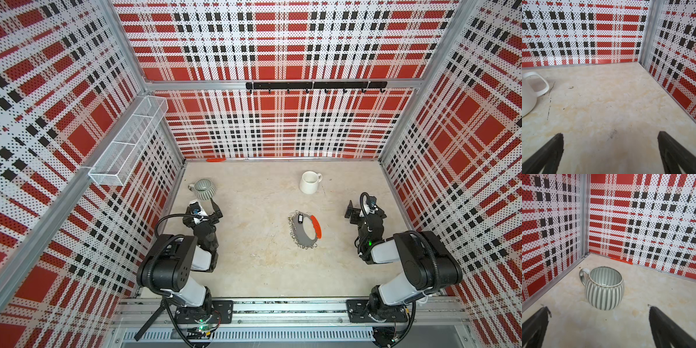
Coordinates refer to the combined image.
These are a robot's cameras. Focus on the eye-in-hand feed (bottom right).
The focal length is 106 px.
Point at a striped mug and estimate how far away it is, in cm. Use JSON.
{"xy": [603, 290], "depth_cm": 23.5}
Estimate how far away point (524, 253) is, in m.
0.296
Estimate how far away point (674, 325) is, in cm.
7.1
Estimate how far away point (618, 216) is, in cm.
48.7
